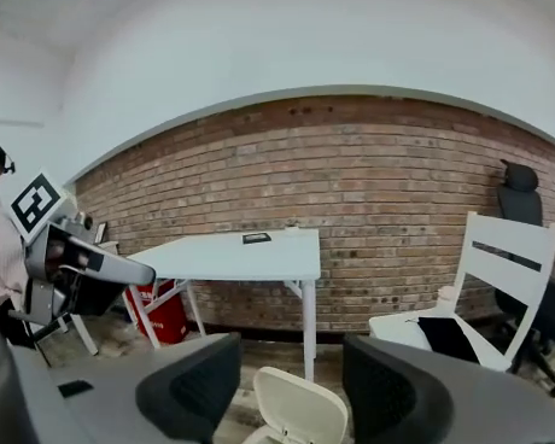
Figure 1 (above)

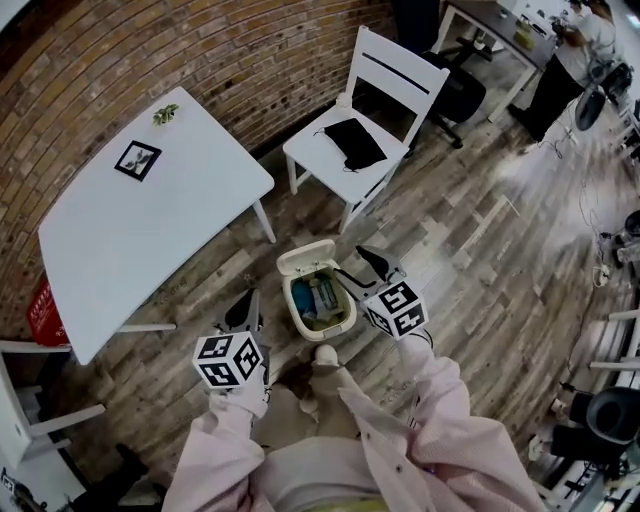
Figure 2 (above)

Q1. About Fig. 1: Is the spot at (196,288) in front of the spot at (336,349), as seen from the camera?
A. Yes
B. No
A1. B. No

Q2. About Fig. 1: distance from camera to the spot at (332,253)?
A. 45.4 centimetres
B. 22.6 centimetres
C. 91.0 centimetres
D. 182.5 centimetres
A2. C. 91.0 centimetres

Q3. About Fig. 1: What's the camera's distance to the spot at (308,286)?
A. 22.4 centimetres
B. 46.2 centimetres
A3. B. 46.2 centimetres

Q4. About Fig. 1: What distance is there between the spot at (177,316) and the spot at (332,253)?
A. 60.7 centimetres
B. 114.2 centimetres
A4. B. 114.2 centimetres

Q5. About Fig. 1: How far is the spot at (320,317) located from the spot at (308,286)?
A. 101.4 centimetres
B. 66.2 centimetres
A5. B. 66.2 centimetres

